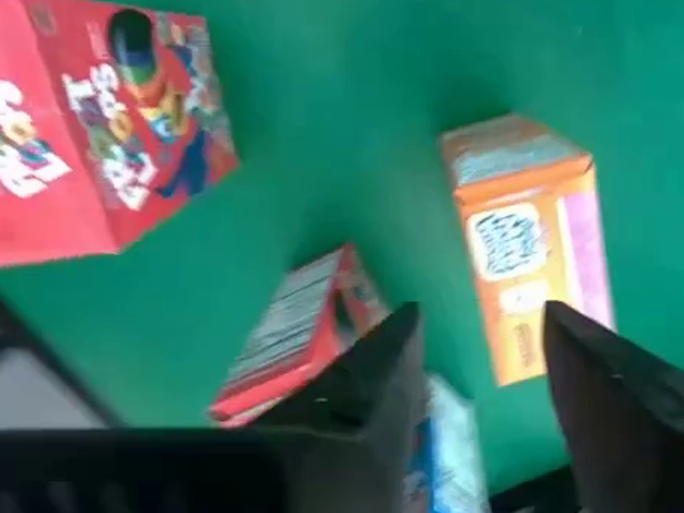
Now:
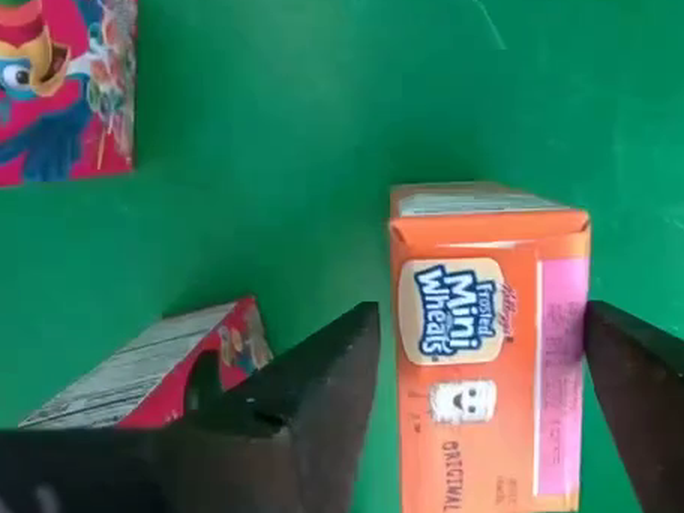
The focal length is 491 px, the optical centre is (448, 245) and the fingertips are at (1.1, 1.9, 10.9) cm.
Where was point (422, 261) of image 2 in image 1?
[479, 214]
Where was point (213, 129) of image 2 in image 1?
[290, 116]
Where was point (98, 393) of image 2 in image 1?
[278, 331]
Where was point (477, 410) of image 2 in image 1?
[533, 302]
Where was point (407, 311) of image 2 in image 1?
[475, 249]
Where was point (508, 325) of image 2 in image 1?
[546, 244]
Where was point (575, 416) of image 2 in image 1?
[601, 293]
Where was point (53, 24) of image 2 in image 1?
[170, 79]
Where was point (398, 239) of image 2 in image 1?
[460, 203]
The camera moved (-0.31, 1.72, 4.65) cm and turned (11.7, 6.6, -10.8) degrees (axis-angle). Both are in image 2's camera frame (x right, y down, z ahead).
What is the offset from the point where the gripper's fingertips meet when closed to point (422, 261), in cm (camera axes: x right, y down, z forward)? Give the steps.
In image 1: (479, 214)
Lens distortion: small
Without the rotation = (479, 214) rotated by (-11.7, -6.6, 10.8) degrees = (418, 315)
Shift in y = 315 - 261 = 54 px
Pixels from centre = 315 - 245 = 70 px
Depth = (focal length · move down - pixels from centre · move ahead) / shift = (491 · 1.72 - 70 · 4.65) / 54 = (844.52 - 325.5) / 54 = 519.02 / 54 = 9.6 cm
Right of the camera = (x - centre x) · depth / focal length = (422 - 448) · 9.6 / 491 = -0.5 cm
Down from the camera = (y - centre y) · depth / focal length = (261 - 245) · 9.6 / 491 = 0.3 cm
From the fingertips = (right, down, depth) - fingertips = (-0.5, 0.3, 9.6) - (1.1, 1.9, 10.9) = (-1.6, -1.6, -1.3) cm
Would the fingertips close on that exact spot? no
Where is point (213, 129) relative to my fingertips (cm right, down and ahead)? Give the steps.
In image 1: (290, 116)
Lens distortion: small
Without the rotation = (290, 116) rotated by (-11.7, -6.6, 10.8) degrees = (251, 183)
Shift in y = 183 - 129 = 54 px
Pixels from centre = 183 - 245 = -62 px
Depth = (focal length · move down - pixels from centre · move ahead) / shift = (491 · 1.72 - (-62) · 4.65) / 54 = (844.52 - (-288.3)) / 54 = 1132.82 / 54 = 21.0 cm
Right of the camera = (x - centre x) · depth / focal length = (213 - 448) · 21.0 / 491 = -10.1 cm
Down from the camera = (y - centre y) · depth / focal length = (129 - 245) · 21.0 / 491 = -5.0 cm
From the fingertips = (right, down, depth) - fingertips = (-10.1, -5.0, 21.0) - (1.1, 1.9, 10.9) = (-11.2, -6.9, 10.1) cm
Would the fingertips close on that exact spot? no
